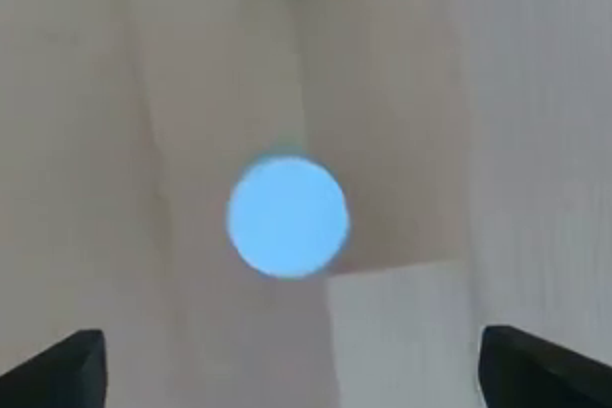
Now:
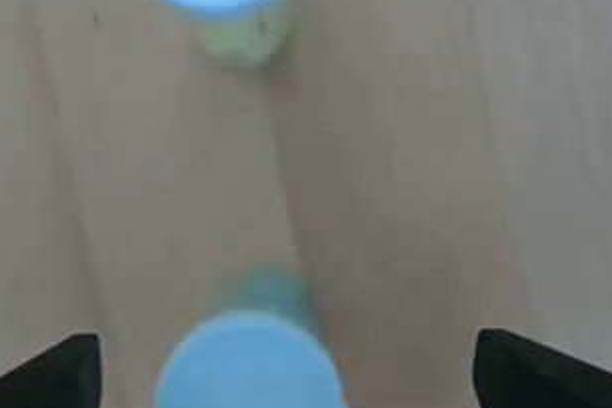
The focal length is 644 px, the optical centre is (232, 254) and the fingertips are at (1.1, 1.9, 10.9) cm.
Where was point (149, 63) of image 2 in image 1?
out of view
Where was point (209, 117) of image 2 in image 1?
[247, 26]
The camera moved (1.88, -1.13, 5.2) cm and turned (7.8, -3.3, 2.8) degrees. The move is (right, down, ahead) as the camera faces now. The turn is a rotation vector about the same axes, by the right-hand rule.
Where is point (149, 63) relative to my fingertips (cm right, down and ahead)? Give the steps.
Match in image 1: out of view, so can't triangulate
Estimated depth ≈ 14.6 cm
Right of the camera = (x - centre x) · depth / focal length = (149 - 232) · 14.6 / 644 = -1.9 cm
Down from the camera = (y - centre y) · depth / focal length = (63 - 254) · 14.6 / 644 = -4.3 cm
Offset = (right, down, depth) - fingertips = (-1.9, -4.3, 14.6) - (1.1, 1.9, 10.9) = (-3.0, -6.2, 3.7) cm
Between the fingers? no
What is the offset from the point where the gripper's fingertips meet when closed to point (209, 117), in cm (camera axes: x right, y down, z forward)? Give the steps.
Match in image 1: (247, 26)
Lens distortion: small
Without the rotation = (247, 26) rotated by (-7.8, 3.3, -2.8) degrees = (274, 119)
Parallax in x = 274 - 209 = 65 px
Pixels from centre = 274 - 232 = 42 px
Depth = (focal length · move right - pixels from centre · move ahead) / parallax = (644 · 1.88 - 42 · 5.2) / 65 = (1210.72 - 218.4) / 65 = 992.32 / 65 = 15.3 cm
Right of the camera = (x - centre x) · depth / focal length = (209 - 232) · 15.3 / 644 = -0.5 cm
Down from the camera = (y - centre y) · depth / focal length = (117 - 254) · 15.3 / 644 = -3.3 cm
Offset = (right, down, depth) - fingertips = (-0.5, -3.3, 15.3) - (1.1, 1.9, 10.9) = (-1.6, -5.2, 4.4) cm
Between the fingers? no
